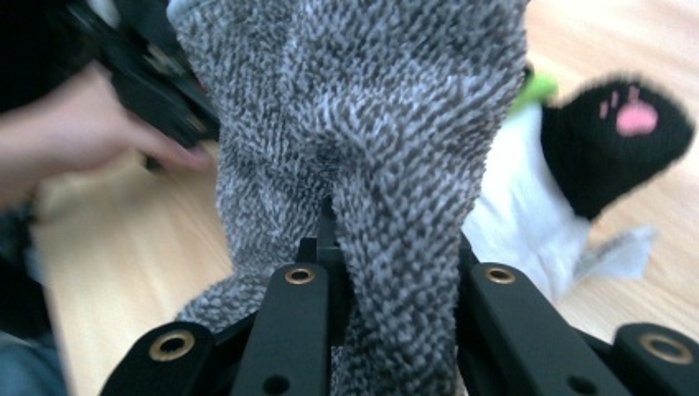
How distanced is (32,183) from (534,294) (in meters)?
0.311

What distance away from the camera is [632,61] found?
0.292 meters

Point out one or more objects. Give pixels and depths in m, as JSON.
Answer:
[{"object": "grey knitted cloth", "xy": [355, 108], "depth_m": 0.075}, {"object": "black panda paw", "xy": [619, 139], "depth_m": 0.133}]

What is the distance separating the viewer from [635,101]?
133mm

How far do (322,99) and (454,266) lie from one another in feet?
0.148

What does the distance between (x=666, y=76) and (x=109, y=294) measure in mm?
475

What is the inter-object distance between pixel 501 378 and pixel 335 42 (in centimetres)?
7.2

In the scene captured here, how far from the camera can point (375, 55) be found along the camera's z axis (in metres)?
0.075

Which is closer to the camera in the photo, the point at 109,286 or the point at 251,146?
the point at 251,146

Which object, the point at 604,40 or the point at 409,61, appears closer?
the point at 409,61

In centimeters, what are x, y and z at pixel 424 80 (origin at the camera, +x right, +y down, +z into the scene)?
(1.5, -2.4, 7.3)

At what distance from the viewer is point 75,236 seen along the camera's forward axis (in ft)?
1.079

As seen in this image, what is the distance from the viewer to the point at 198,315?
0.090 metres

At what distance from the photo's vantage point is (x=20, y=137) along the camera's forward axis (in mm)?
226

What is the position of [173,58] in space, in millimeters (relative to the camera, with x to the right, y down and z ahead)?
(-101, -80, 206)

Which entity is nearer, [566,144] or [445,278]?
[445,278]

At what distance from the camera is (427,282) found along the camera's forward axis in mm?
70

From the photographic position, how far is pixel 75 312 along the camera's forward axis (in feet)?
0.944
